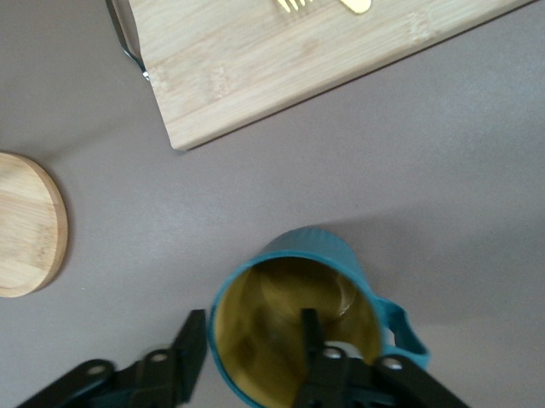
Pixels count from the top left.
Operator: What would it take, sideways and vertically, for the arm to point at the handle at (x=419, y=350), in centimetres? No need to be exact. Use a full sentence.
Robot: The gripper is lined up with the handle at (x=419, y=350) once it moves 8 cm to the right and 1 cm down.
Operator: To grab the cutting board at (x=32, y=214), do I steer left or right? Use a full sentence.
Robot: To center on the cutting board at (x=32, y=214), the arm must translate left.
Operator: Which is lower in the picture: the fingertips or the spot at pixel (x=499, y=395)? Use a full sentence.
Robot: The spot at pixel (x=499, y=395) is lower in the picture.
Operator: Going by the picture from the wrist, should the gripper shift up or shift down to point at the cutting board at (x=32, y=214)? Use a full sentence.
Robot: To be aimed dead at the cutting board at (x=32, y=214), I should move in my camera view up.
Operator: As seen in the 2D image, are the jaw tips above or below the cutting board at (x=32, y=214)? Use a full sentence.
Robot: In the 2D image, the jaw tips are below the cutting board at (x=32, y=214).
